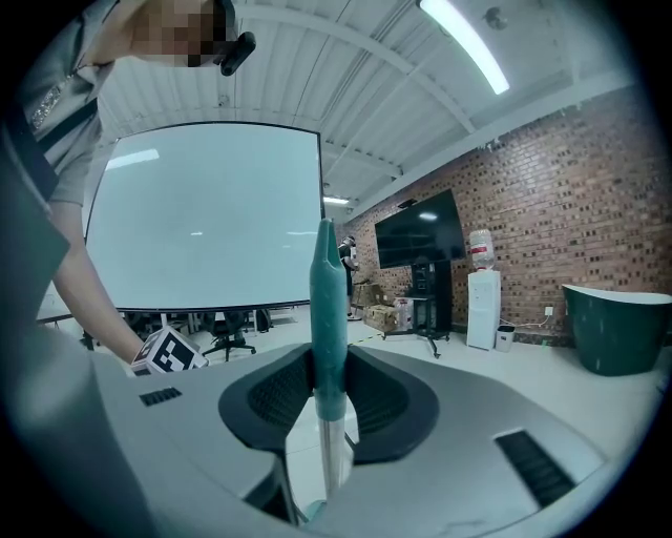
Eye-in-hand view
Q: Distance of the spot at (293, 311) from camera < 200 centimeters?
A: no
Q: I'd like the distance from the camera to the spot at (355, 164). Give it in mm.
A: It's about 2357 millimeters away.
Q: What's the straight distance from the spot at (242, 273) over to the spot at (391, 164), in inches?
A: Around 112.8 inches.
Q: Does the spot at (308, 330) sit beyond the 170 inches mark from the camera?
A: no
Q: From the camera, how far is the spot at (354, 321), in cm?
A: Roughly 289.3 centimeters from the viewpoint.
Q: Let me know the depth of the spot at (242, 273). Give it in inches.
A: Estimated at 21.6 inches.
